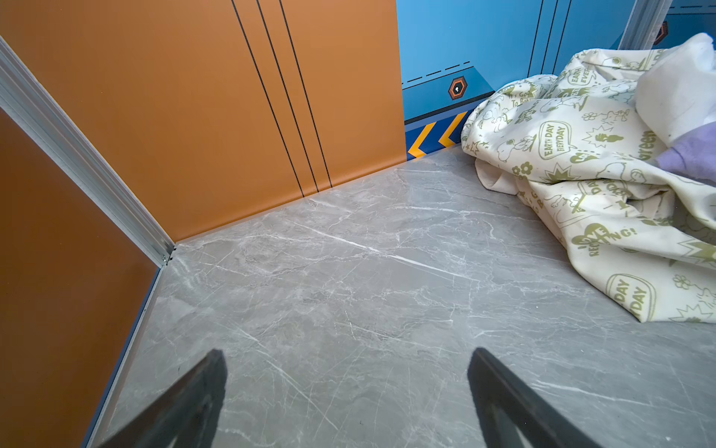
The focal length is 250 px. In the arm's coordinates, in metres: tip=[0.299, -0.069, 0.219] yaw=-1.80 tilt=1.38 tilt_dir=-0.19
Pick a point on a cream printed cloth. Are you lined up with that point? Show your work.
Cream printed cloth: pixel (558, 137)
Going straight down, the gripper lands: below the picture
Gap right in the picture ~ 0.283 m
Gap up in the picture ~ 0.295 m
Picture right, in the arm's axes = (cos(yaw), sin(yaw)) = (cos(-1.80), sin(-1.80)) = (-0.227, -0.974)
Picture up, in the arm's axes = (-sin(yaw), cos(yaw)) = (0.974, -0.227)
Move = gap right * picture right + gap up * picture up = 0.283 * (-0.227, -0.974) + 0.295 * (0.974, -0.227) = (0.223, -0.343) m
Target = tip + move = (0.299, -0.069) + (0.223, -0.343) = (0.522, -0.412) m
Length of the move = sqrt(0.223**2 + (-0.343)**2) = 0.409 m
Lined up (within 0.02 m)? 0.409 >= 0.02, so no
